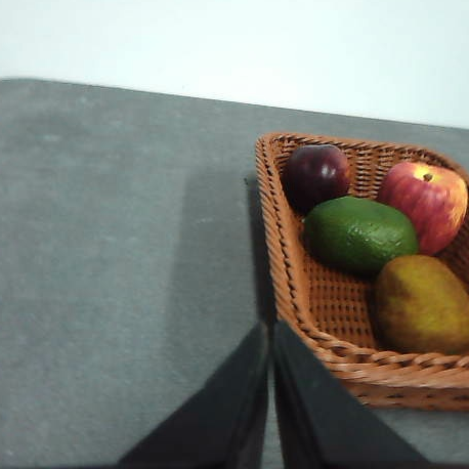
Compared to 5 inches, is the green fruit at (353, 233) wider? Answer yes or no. no
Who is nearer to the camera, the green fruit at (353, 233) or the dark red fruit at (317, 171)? the green fruit
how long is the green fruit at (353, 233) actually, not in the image approx. 3.2 inches
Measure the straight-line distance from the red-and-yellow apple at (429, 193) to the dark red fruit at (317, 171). approx. 3.6 inches
